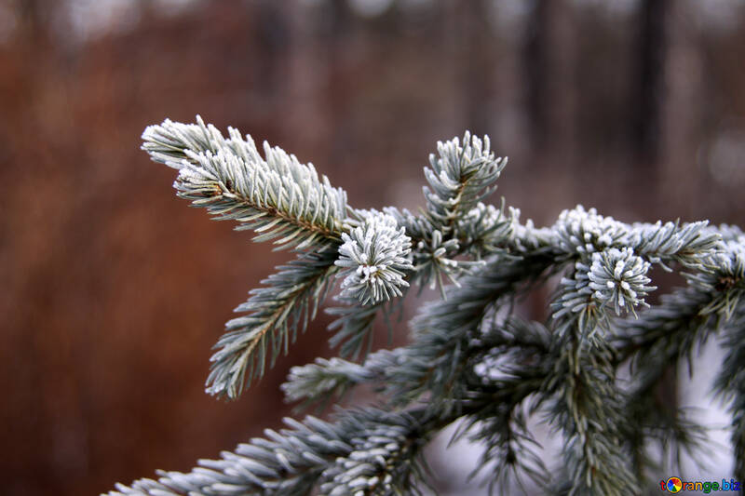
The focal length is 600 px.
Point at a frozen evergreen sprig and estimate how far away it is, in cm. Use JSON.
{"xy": [249, 183], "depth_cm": 26.8}
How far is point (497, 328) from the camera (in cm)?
36.7
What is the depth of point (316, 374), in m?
0.386
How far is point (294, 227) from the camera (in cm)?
28.6
